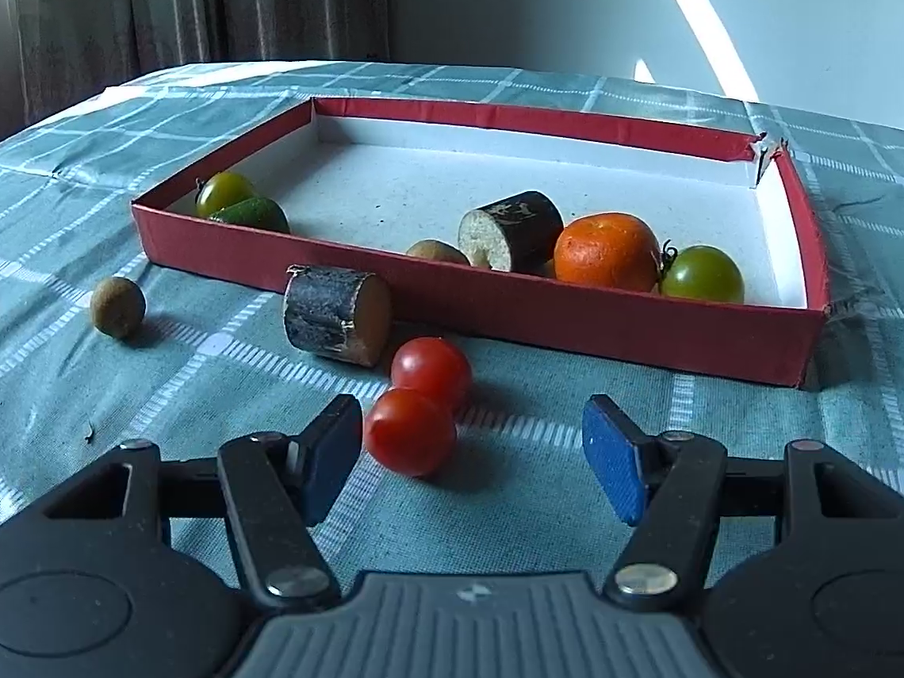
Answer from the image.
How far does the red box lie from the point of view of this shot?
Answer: 377 mm
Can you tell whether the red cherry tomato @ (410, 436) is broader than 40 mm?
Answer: no
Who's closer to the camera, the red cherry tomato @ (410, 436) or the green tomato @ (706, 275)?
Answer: the red cherry tomato
